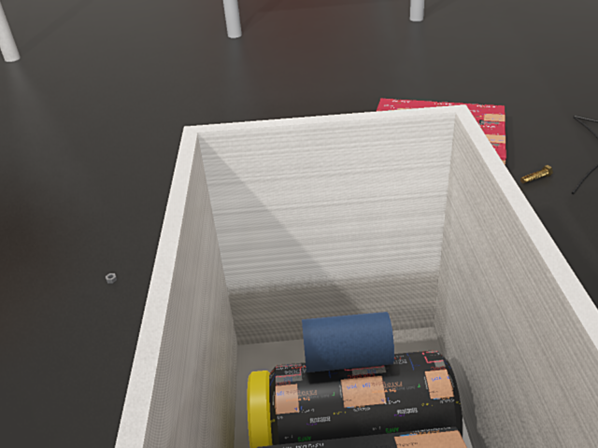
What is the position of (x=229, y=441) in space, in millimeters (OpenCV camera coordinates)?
(-51, 159, 435)

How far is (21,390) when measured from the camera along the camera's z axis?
0.52 m

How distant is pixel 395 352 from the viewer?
520 mm

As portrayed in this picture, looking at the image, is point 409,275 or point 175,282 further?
point 409,275

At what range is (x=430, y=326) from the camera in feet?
1.77

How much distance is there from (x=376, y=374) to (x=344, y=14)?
1039 millimetres

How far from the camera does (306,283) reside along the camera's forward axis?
499mm

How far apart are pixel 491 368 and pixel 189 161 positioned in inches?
9.25

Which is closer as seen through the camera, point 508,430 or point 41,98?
point 508,430

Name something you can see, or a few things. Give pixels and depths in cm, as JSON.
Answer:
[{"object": "cylinder", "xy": [348, 342], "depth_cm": 39.6}, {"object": "jar", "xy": [352, 400], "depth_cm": 39.6}]

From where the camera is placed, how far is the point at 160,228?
2.285 feet

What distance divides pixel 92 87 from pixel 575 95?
801mm

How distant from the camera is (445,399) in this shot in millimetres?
394

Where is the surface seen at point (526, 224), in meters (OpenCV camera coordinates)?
(0.119, 0.000, 0.305)

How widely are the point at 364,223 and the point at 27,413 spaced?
12.63 inches

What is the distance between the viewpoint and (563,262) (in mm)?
279

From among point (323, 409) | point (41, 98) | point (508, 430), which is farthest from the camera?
point (41, 98)

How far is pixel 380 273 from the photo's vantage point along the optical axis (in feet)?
1.63
